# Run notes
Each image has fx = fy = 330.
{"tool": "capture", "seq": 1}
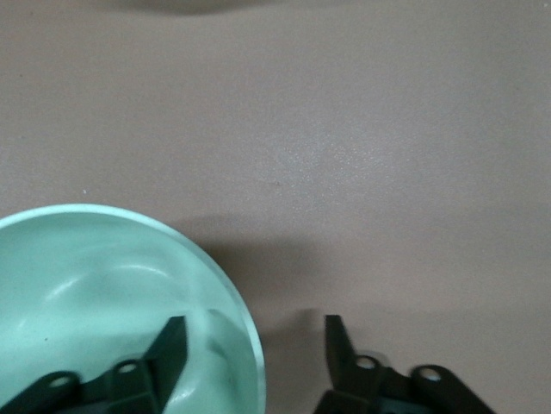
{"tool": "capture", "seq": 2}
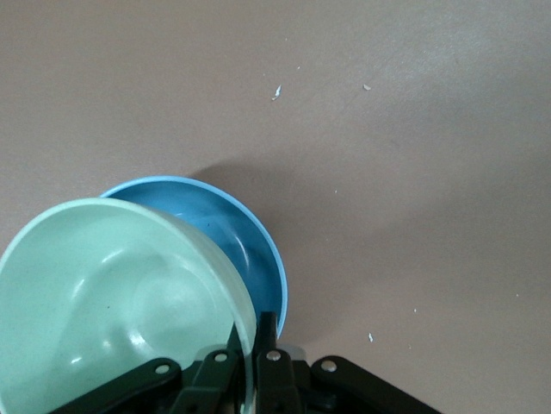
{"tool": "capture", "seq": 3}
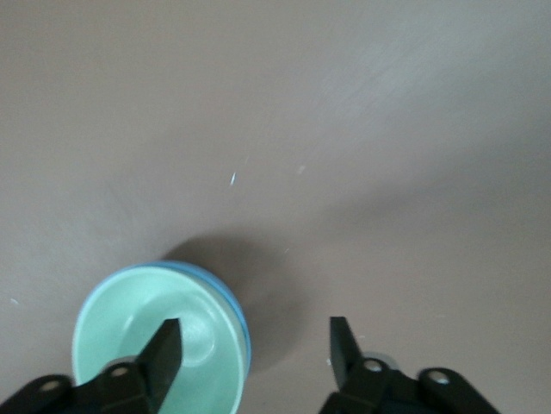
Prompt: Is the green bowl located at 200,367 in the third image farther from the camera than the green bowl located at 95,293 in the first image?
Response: Yes

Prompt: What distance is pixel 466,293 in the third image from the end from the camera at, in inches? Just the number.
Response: 6.6

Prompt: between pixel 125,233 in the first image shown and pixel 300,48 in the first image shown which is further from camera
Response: pixel 300,48 in the first image shown

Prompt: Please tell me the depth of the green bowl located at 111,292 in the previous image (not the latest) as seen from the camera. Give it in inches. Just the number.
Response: 7.5

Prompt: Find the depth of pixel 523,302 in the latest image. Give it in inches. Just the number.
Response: 11.1

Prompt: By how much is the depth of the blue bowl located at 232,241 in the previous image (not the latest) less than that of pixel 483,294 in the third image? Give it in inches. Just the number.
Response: 2.3

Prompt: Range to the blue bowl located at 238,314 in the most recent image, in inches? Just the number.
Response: 9.9

